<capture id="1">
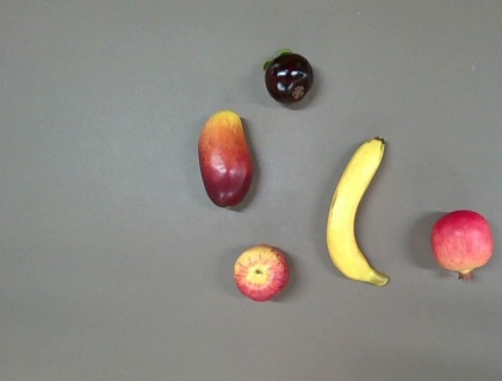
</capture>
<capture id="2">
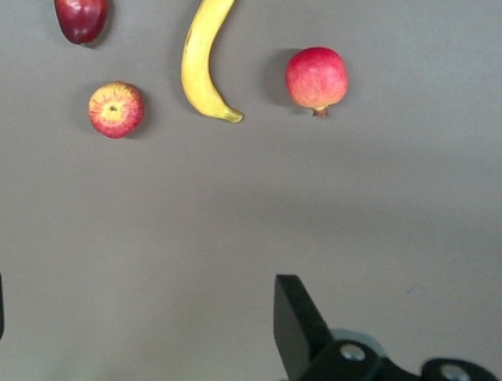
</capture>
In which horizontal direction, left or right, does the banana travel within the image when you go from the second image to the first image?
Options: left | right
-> right
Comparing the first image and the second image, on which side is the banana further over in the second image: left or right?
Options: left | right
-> left
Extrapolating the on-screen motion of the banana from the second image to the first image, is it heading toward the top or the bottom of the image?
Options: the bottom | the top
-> the bottom
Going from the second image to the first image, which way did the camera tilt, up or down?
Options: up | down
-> up
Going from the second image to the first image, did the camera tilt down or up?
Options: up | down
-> up
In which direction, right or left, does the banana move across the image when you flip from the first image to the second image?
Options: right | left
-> left
